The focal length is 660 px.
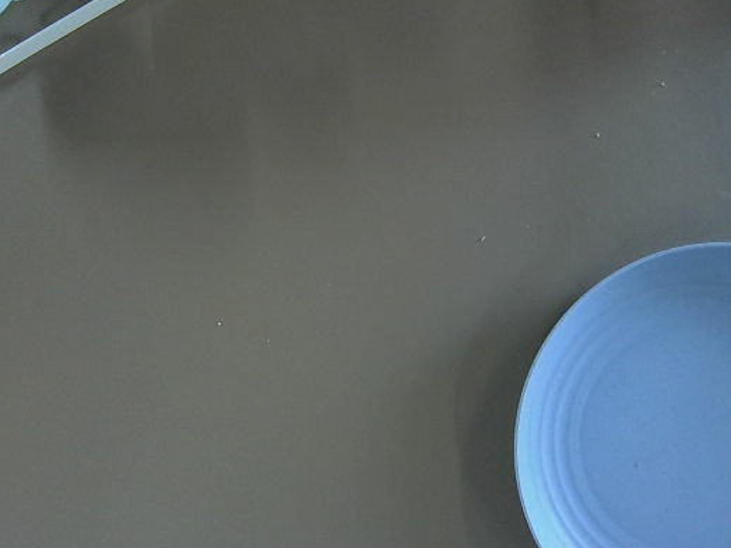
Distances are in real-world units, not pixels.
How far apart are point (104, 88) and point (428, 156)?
7.69 inches

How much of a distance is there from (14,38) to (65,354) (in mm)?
190

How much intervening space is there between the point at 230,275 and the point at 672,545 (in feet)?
0.981

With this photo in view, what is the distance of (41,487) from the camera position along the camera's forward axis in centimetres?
37.3

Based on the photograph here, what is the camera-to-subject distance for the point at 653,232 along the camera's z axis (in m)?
0.396

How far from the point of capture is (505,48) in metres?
0.396

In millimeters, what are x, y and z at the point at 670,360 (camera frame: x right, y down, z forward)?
(178, 51, 390)

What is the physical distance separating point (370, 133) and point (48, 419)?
0.827 ft

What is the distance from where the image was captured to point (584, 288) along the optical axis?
393 millimetres

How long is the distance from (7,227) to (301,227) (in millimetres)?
173

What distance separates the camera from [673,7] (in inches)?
15.77

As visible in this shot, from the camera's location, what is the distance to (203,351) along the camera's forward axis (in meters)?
0.380

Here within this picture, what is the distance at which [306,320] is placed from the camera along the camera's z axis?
383 millimetres

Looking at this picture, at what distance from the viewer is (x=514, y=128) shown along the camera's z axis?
394 millimetres

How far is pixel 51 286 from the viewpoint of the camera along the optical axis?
1.245 ft

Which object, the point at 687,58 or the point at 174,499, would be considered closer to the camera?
the point at 174,499

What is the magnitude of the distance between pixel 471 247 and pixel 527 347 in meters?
0.068

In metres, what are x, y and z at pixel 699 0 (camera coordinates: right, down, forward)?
(0.197, -0.161, 0.401)

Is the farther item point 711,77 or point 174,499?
point 711,77

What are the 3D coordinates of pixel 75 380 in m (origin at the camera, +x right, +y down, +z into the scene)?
(-0.169, 0.062, 0.377)
